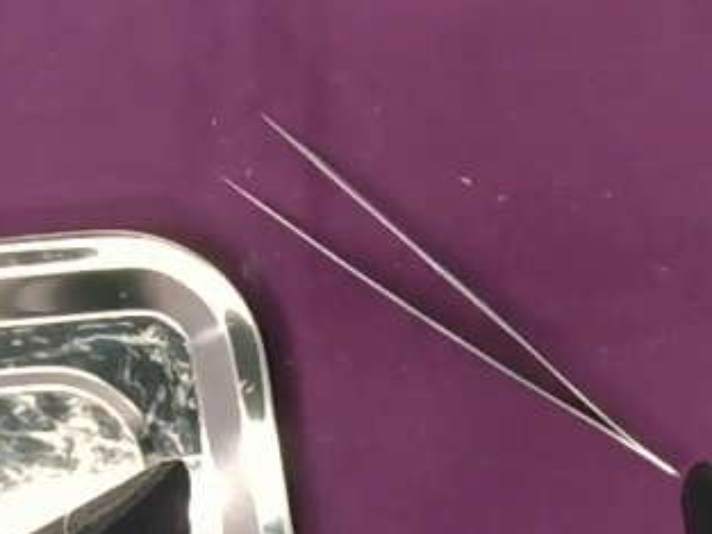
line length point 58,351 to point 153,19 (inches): 3.3
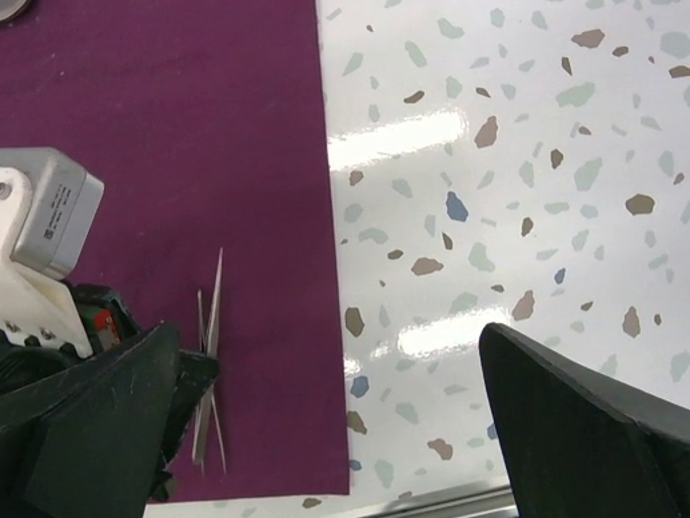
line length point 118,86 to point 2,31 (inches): 3.4
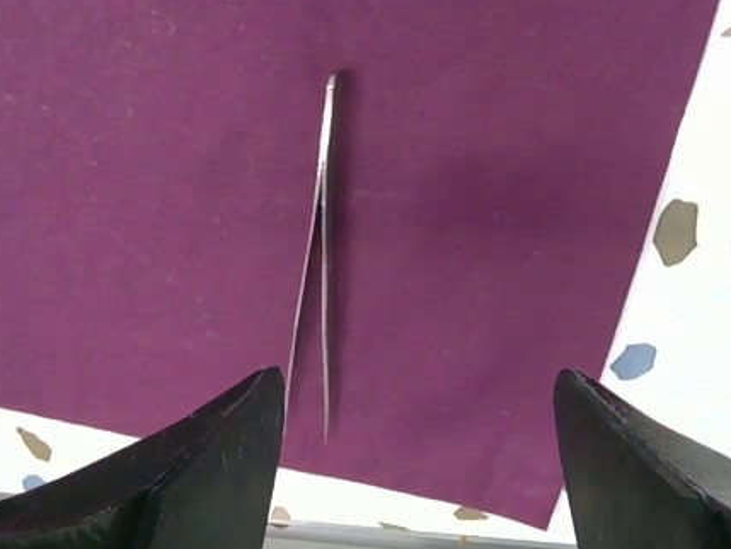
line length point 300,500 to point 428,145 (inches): 6.1
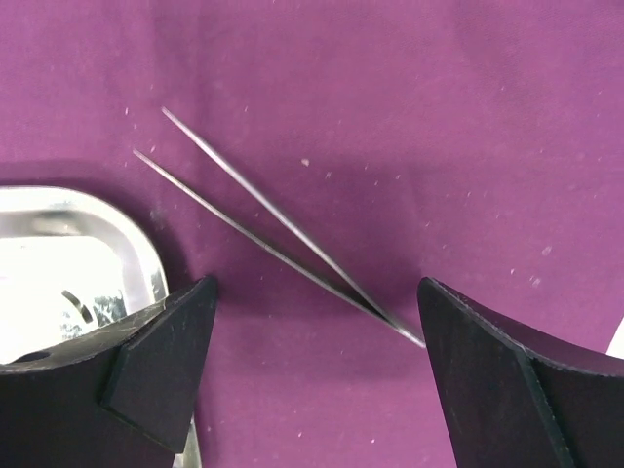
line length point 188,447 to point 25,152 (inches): 5.3
